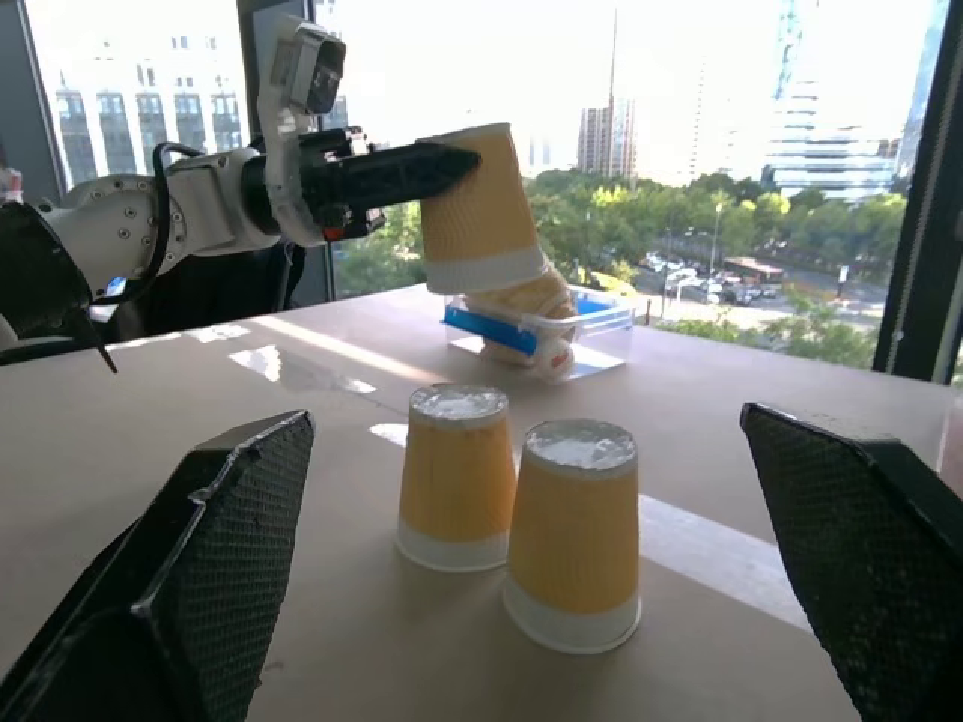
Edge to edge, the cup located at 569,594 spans six centimetres.
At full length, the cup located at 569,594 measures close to ten centimetres.
